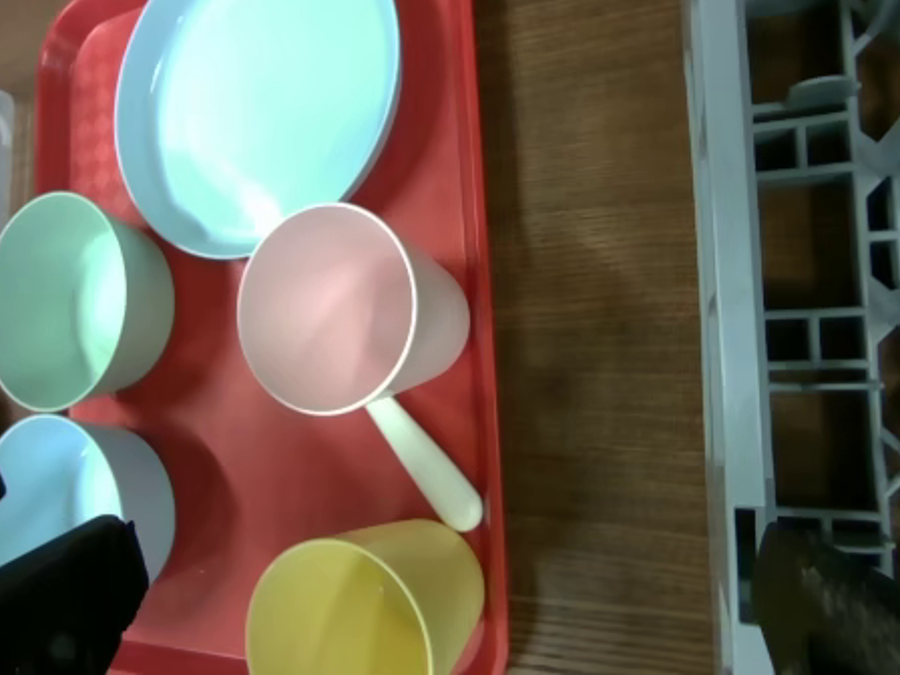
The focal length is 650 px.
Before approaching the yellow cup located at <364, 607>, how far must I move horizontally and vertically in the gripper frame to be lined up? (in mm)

35 millimetres left, 170 millimetres down

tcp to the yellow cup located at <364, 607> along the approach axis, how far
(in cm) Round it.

about 14 centimetres

